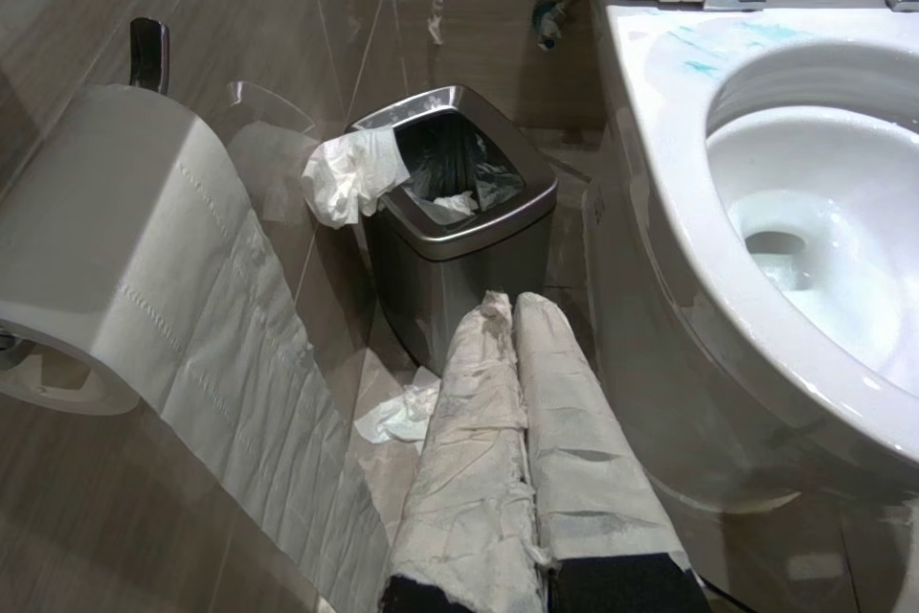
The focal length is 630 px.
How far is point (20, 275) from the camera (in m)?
0.179
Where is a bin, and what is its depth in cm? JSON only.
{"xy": [447, 255], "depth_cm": 64.2}
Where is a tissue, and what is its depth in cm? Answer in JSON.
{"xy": [354, 169], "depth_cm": 65.8}
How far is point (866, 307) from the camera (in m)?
0.597
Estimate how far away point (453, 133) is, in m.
0.760
